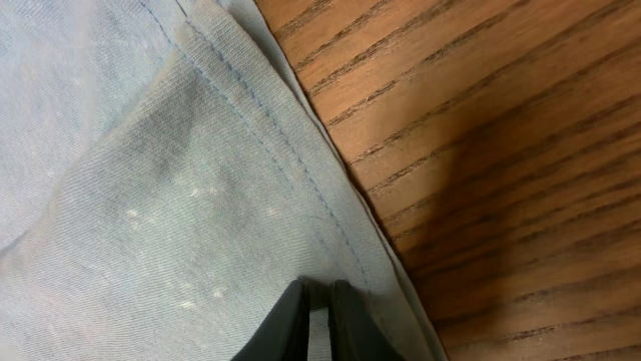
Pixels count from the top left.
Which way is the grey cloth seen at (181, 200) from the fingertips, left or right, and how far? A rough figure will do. Left: 4 cm
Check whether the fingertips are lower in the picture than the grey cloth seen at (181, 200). Yes
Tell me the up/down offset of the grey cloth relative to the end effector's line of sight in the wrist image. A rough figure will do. Up: 2 cm
